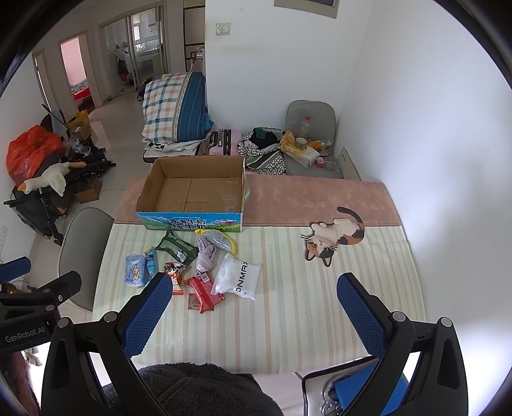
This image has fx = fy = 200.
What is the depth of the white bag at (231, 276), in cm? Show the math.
True size ≈ 11.0 cm
Edge pixels: (217, 273), (256, 281)
Size in the image = √((256 - 217)² + (281 - 273)²) = 40 px
Depth = focal length × true size / size in the image = 200 × 11.0 / 40 = 55.0 cm
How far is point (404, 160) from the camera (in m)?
0.687
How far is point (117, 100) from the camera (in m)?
3.000
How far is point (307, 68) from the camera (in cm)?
99.8
